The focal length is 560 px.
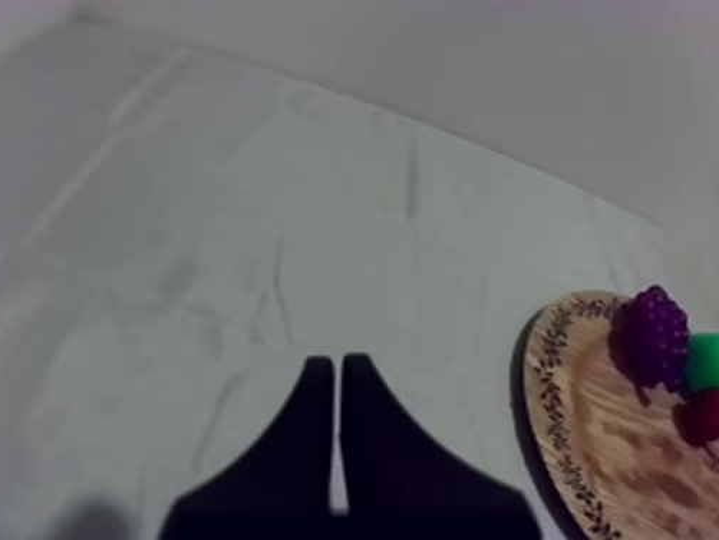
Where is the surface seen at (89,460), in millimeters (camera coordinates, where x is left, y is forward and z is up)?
(146, 264, -104)

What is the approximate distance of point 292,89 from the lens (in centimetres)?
63.0

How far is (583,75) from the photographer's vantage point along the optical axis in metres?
0.599

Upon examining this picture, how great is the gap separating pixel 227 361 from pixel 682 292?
550 mm

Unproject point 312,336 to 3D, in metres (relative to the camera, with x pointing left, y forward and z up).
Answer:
(0.032, 0.373, -0.045)

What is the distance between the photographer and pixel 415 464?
0.260 feet

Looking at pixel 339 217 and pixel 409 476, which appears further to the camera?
pixel 339 217

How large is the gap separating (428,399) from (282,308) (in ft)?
0.387

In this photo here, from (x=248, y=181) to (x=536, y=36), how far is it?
0.374 m

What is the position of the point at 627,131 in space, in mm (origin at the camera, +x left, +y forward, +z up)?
(-343, 632, 176)

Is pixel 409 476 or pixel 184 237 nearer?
pixel 409 476

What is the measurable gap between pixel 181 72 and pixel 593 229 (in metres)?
0.510

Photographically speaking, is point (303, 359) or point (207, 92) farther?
point (207, 92)

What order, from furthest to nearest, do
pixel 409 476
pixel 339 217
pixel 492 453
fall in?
pixel 339 217 > pixel 492 453 > pixel 409 476

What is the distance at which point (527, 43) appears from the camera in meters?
0.589

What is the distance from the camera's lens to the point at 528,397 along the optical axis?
0.372 metres

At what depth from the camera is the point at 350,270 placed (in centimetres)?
43.2

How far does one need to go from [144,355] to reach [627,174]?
0.625m

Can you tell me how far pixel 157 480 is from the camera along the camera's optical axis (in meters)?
0.269

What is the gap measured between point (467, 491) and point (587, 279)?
512 mm

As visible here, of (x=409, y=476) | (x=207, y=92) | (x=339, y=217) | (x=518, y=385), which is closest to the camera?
(x=409, y=476)

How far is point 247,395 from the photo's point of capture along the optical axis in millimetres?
322

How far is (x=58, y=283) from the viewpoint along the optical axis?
338 mm
